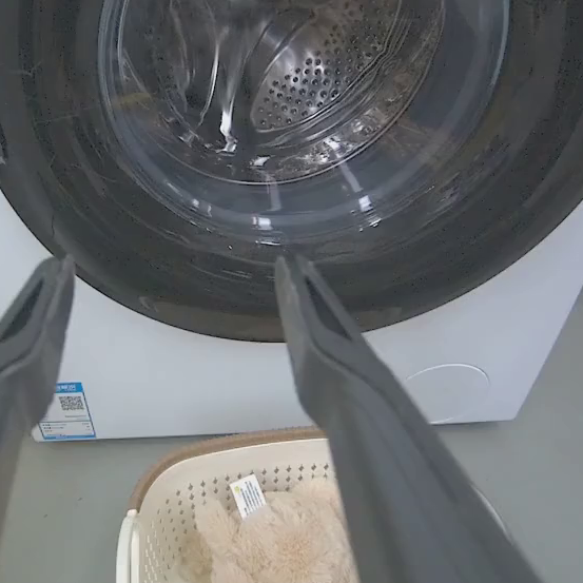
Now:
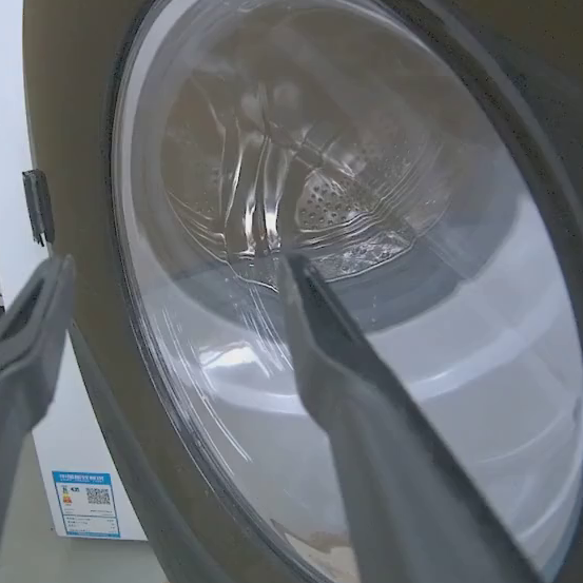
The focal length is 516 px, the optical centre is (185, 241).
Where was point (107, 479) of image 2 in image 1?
[79, 387]
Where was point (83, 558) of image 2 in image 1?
[62, 459]
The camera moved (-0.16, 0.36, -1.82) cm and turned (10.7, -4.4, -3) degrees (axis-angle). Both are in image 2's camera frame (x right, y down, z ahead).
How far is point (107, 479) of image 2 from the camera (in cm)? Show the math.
In image 1: (79, 387)
Lens distortion: small
Corrected for the turn = (79, 387) rotated by (-10.7, 4.4, 3) degrees = (103, 490)
Parallax in y = 490 - 479 = 11 px
Pixels from centre = 490 - 241 = 249 px
Depth = (focal length * move down - pixels from centre * move ahead) / parallax = (516 * 0.36 - 249 * (-1.82)) / 11 = (185.76 - (-453.18)) / 11 = 638.94 / 11 = 58.1 cm
